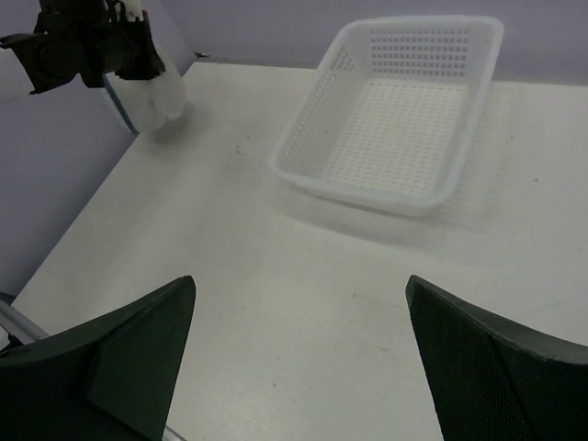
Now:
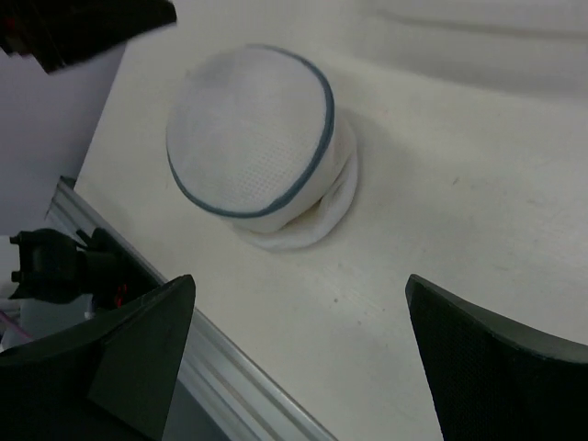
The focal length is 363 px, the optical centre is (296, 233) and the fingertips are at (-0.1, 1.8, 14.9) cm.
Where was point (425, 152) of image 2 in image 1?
[334, 276]
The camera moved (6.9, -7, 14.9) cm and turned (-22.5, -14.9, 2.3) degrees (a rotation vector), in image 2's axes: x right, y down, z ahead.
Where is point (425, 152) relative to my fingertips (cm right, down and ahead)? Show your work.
Same point in image 1: (334, 276)
Lens distortion: small
Without the rotation = (334, 276) rotated by (22.5, 14.9, -2.3) degrees = (438, 124)
Shift in y = 124 - 152 = -28 px
Pixels from centre = 124 - 233 = -109 px
Depth = (focal length × move down - pixels from centre × move ahead) / shift = (363 × (-7) - (-109) × 14.9) / (-28) = (-2541 - (-1624.1)) / (-28) = -916.9 / (-28) = 32.7 cm
Right of the camera ≈ 11.8 cm
Down from the camera ≈ -7.6 cm
Offset = (right, down, depth) - fingertips = (11.8, -7.6, 32.7) - (-0.1, 1.8, 14.9) = (11.9, -9.4, 17.8) cm
Would the fingertips close on that exact spot? no
